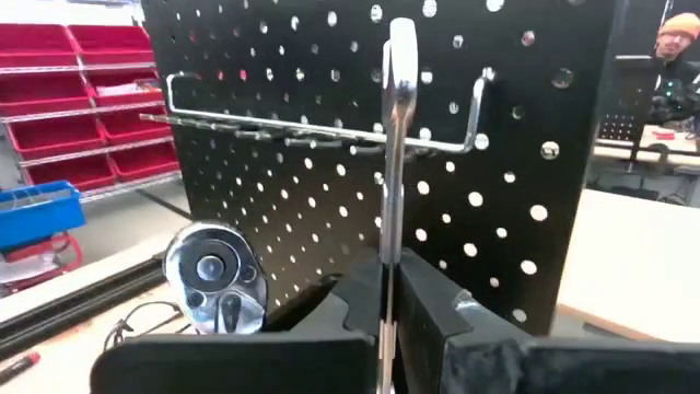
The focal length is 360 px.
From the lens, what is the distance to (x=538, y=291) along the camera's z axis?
148mm

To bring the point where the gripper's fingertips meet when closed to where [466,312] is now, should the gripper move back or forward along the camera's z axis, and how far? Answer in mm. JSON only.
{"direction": "back", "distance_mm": 44}

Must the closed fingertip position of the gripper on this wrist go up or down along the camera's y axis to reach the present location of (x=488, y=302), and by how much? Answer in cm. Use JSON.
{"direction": "down", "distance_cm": 3.0}

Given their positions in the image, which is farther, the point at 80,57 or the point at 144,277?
the point at 80,57

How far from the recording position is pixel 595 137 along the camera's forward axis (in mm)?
120

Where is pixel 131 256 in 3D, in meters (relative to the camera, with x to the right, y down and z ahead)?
(-0.442, 0.116, 0.705)

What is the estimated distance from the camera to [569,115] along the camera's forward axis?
11.9 centimetres

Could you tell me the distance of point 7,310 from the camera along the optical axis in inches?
22.36

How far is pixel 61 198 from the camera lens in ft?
6.865

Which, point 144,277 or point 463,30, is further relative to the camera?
point 144,277

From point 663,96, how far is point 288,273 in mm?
2315

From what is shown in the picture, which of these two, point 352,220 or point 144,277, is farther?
point 144,277

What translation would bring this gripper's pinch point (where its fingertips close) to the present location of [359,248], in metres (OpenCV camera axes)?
(-0.006, 0.011, 0.100)

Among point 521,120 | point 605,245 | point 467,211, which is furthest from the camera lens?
point 605,245

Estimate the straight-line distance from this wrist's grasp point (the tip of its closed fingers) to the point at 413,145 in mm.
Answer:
60

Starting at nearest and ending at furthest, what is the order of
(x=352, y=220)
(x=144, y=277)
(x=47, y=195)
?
(x=352, y=220) → (x=144, y=277) → (x=47, y=195)

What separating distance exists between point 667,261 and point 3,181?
3.769 m

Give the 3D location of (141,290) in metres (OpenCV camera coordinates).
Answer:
(-0.366, 0.160, 0.610)

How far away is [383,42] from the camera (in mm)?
155

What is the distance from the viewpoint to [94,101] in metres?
2.849

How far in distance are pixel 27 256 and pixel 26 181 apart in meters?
0.896

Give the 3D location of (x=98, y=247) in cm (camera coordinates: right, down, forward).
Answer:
(-176.7, 34.4, 244.8)

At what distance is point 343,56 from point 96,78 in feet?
11.579

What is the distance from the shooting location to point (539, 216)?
137 mm

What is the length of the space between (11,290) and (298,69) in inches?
108.59

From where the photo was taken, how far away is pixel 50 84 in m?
2.659

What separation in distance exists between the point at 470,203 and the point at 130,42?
12.100 ft
